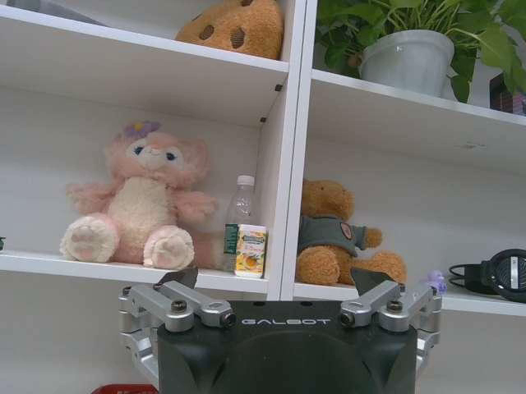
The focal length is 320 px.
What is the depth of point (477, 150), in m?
0.726
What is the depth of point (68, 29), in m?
0.458
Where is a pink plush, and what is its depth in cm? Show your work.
Location: (136, 213)
Endpoints: (69, 186), (215, 200)
Apparent size = sqrt((215 - 69)**2 + (200 - 186)**2) = 147 px
Physical size ~ 24.3 cm
Depth = focal length * physical size / apparent size = 320 * 24.3 / 147 = 52.9 cm
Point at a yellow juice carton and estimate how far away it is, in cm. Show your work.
Location: (251, 235)
Endpoints: (237, 249), (265, 252)
Apparent size = sqrt((265 - 237)**2 + (252 - 249)**2) = 28 px
Physical size ~ 4.2 cm
Depth = focal length * physical size / apparent size = 320 * 4.2 / 28 = 48.0 cm
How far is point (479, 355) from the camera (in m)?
0.755
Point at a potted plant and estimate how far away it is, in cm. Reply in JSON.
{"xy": [403, 44], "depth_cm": 58.8}
